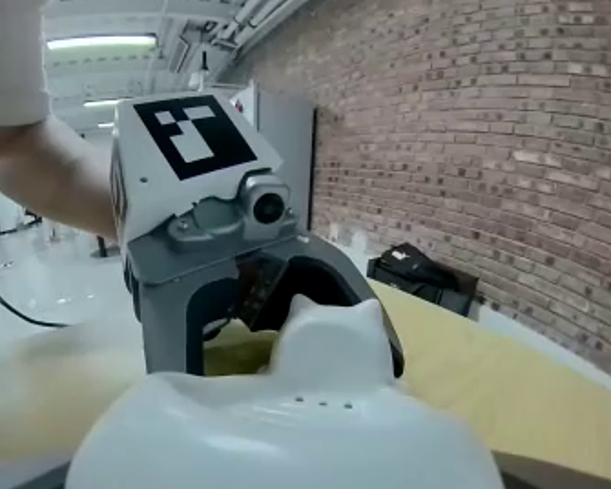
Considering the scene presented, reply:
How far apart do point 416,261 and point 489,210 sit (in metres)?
0.548

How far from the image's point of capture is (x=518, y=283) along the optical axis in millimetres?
1191

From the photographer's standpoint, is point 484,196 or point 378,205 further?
point 378,205

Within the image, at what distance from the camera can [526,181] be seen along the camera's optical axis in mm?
1156

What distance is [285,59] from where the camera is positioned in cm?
294.0

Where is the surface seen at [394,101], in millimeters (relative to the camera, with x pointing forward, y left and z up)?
(1796, -592, 965)

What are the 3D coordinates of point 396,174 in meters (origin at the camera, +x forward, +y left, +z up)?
(1.844, -0.602, 0.477)

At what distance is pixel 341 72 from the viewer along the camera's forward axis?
220.1 centimetres

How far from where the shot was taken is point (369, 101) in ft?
6.542

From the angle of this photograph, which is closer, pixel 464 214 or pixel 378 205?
pixel 464 214

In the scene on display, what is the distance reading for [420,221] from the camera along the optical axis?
170.6 centimetres

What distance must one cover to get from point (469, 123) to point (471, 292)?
0.894 metres

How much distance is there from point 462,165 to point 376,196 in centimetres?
67.1

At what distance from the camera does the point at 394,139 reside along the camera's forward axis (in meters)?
1.834

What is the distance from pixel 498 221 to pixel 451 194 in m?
0.314

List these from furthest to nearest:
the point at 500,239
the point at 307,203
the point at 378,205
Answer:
the point at 307,203 → the point at 378,205 → the point at 500,239

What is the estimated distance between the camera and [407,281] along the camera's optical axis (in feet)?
3.959

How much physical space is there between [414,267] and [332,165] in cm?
149.0

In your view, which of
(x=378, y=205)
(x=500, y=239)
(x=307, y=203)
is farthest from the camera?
(x=307, y=203)

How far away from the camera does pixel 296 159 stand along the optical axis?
2500 mm

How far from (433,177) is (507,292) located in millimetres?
767

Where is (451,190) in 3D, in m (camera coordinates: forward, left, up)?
(1.509, -0.815, 0.324)
